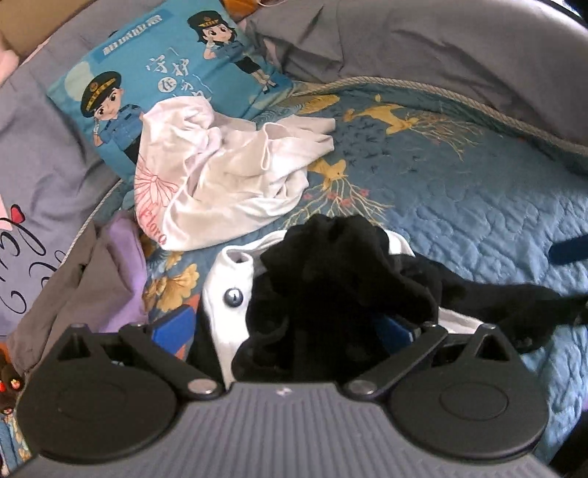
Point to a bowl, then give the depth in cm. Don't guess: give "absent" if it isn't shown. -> absent
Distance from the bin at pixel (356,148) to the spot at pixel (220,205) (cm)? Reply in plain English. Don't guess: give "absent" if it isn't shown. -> absent
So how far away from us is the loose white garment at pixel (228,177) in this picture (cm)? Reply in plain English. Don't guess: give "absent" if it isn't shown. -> Seen from the camera, the loose white garment at pixel (228,177) lies at a depth of 30 centimetres.
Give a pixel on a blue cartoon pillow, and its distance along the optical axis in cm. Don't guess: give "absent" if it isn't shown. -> (165,74), 40 centimetres
